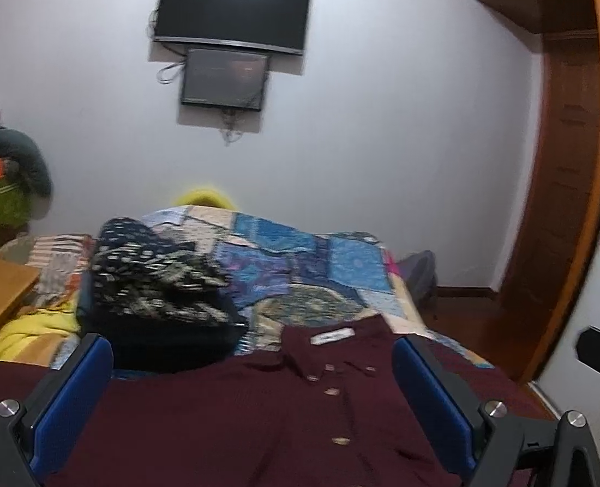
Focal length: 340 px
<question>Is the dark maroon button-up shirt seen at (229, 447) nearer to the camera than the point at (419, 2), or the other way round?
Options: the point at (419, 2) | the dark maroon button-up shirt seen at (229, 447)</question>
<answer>the dark maroon button-up shirt seen at (229, 447)</answer>
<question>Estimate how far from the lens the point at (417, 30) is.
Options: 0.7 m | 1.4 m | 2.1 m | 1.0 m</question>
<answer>1.4 m</answer>
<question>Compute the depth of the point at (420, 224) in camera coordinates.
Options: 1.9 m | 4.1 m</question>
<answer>1.9 m</answer>
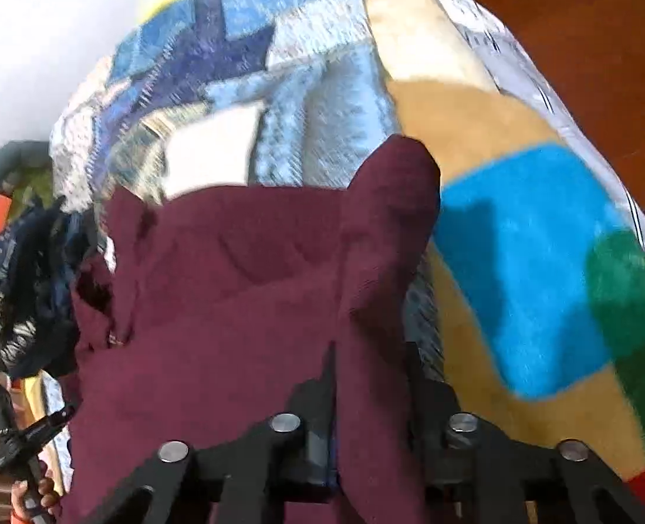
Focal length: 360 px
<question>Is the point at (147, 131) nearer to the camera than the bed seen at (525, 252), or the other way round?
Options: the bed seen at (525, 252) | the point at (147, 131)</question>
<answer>the bed seen at (525, 252)</answer>
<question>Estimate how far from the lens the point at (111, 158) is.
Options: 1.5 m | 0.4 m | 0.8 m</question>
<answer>0.4 m</answer>
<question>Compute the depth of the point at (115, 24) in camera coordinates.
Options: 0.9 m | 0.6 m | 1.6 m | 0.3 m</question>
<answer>0.9 m</answer>
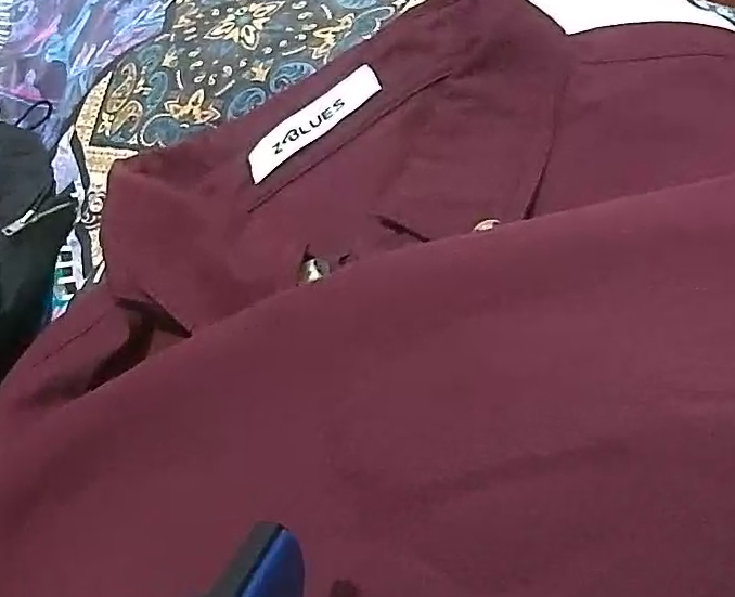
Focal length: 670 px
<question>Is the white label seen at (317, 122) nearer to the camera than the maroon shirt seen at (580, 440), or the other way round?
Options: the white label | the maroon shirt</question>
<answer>the maroon shirt</answer>
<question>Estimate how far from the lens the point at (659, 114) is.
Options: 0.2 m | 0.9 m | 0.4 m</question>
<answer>0.2 m</answer>
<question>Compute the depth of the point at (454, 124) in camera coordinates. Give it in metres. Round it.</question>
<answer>0.2 m</answer>
